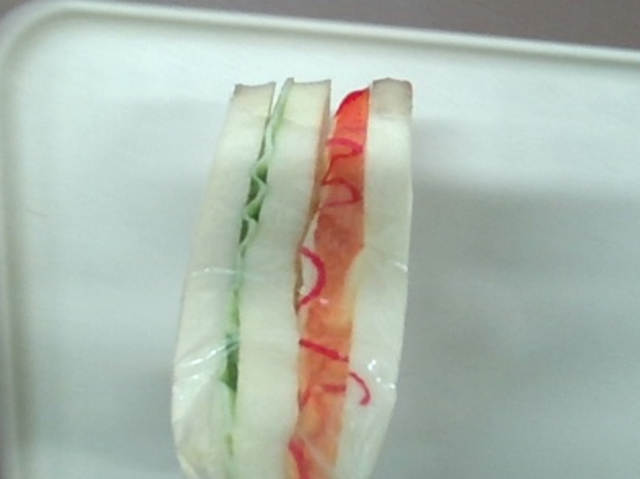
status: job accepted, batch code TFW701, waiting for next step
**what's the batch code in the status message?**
the batch code is TFW701.

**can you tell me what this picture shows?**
it shows a sandwich in clear wrap, with white bread and green and orange-red fillings, on a pale tray.

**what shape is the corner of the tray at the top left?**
it's rounded.

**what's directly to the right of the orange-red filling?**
a white slice that looks like bread is right next to it.

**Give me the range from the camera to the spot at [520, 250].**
~23.9 cm

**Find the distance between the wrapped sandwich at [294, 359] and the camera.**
~12.1 cm

